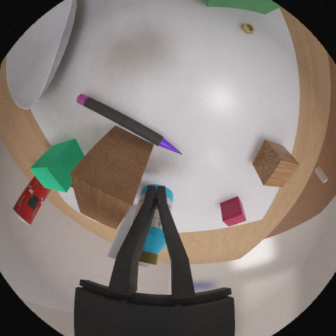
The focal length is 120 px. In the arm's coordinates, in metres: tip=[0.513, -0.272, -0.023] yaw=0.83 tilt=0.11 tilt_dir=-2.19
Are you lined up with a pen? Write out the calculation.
Pen: at (125, 122)
Going straight down, the gripper lands at: (161, 171)
Error right in the picture ≈ -0.029 m
Error up in the picture ≈ 0.066 m
Picture right, in the arm's axes = (cos(yaw), sin(yaw)) = (cos(0.83), sin(0.83)) = (0.675, 0.738)
Picture up, in the arm's axes = (-sin(yaw), cos(yaw)) = (-0.738, 0.675)
Move = error right × picture right + error up × picture up = -0.029 × (0.675, 0.738) + 0.066 × (-0.738, 0.675) = (-0.068, 0.023) m
New position = tip + move = (0.513, -0.272) + (-0.068, 0.023) = (0.445, -0.249) m
Length of the move = √((-0.068)² + 0.023²) = 0.072 m
Lined up (within 0.02 m)? 0.072 ≥ 0.02, so no
